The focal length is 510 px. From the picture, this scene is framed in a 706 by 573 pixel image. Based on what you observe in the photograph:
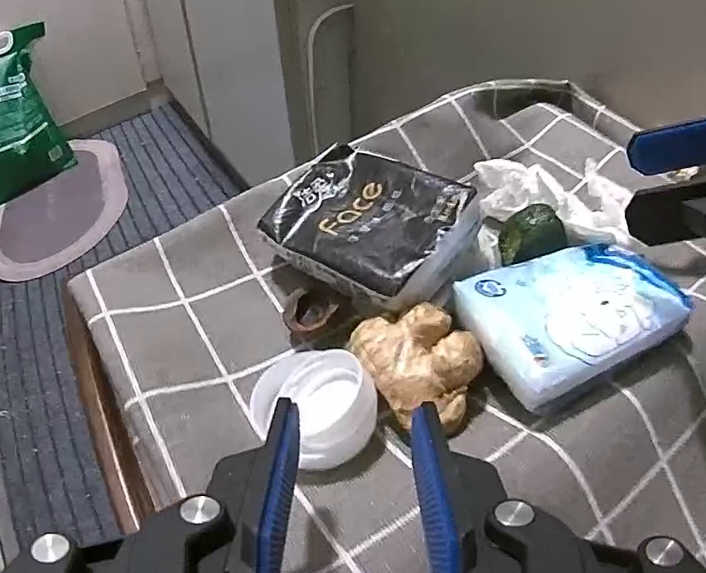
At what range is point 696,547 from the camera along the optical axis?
0.419 feet

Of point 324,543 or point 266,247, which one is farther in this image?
point 266,247

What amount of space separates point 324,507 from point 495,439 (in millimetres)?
54

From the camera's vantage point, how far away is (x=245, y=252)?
0.697ft

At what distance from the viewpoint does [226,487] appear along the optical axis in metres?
0.09

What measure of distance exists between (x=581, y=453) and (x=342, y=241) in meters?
0.11

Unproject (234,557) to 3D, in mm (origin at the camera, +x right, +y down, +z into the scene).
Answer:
(-19, 43, 71)

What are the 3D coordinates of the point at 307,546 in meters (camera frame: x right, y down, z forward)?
(-0.012, 0.070, 0.124)

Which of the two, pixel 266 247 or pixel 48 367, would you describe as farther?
pixel 48 367

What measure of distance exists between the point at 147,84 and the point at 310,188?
51.99 inches

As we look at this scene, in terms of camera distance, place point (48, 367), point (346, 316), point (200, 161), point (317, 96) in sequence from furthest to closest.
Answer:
point (200, 161) > point (48, 367) > point (317, 96) > point (346, 316)

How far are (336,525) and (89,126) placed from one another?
1435 mm

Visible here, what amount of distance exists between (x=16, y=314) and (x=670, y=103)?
100.9cm

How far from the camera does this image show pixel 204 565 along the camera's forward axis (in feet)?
0.23

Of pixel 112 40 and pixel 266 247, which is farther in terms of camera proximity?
pixel 112 40

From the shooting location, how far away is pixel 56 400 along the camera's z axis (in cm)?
68.1

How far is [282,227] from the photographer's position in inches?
7.69

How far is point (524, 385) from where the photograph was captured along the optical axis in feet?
0.45

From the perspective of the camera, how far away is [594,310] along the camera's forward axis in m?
0.15

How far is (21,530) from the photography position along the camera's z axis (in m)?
0.53

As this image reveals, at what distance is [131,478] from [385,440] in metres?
0.08

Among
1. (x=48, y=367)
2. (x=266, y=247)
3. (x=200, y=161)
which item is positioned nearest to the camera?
(x=266, y=247)

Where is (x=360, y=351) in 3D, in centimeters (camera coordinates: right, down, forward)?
(0.3, 2.1, 16.4)
